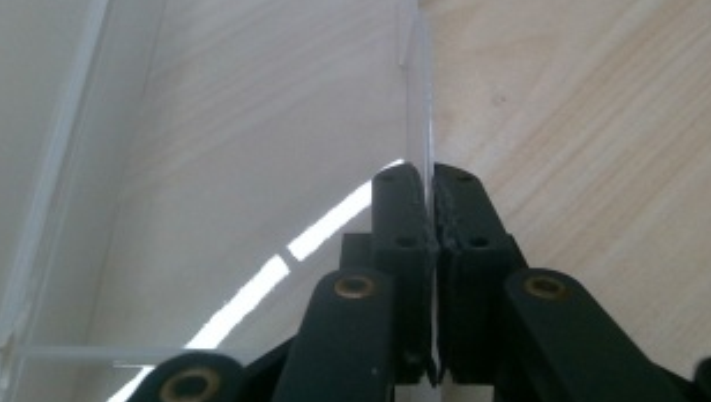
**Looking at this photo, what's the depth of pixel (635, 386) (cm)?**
It's 5.3 cm away.

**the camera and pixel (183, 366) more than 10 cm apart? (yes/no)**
No

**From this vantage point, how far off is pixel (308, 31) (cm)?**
Its depth is about 13.4 cm.

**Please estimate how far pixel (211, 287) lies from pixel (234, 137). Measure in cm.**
Straight line: 3.6 cm.

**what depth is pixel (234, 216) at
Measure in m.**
0.116 m.

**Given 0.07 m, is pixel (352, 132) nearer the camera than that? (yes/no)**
No

